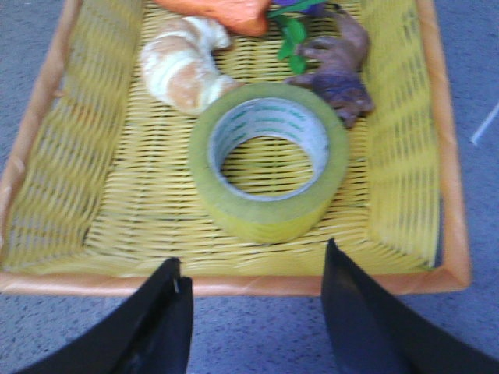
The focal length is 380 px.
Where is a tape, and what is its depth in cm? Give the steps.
Position in the image: (288, 112)
Edges: (268, 82), (268, 242)
Apparent span = 242 - 82 = 160 px
Actual span: about 11.9 cm
Depth = focal length * actual span / apparent span = 380 * 11.9 / 160 = 28.3 cm
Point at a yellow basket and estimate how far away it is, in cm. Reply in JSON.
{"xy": [99, 202], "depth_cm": 30.1}
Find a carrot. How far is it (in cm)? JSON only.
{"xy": [243, 15], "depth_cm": 35.7}
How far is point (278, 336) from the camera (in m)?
0.266
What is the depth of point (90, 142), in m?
0.309
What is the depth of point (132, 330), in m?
0.075
